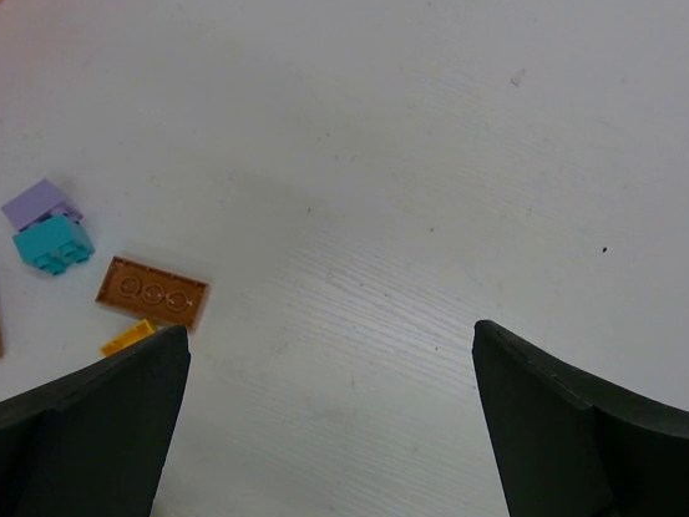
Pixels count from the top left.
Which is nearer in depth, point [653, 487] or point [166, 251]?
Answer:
point [653, 487]
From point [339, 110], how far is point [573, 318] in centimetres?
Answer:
22.5
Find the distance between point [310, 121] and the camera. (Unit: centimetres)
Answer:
36.3
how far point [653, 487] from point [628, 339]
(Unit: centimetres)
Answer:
32.5
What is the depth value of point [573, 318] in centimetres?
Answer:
34.1
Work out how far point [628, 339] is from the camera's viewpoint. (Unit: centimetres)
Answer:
34.1
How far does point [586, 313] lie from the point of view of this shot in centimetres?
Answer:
34.3
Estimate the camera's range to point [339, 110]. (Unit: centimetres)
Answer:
36.7
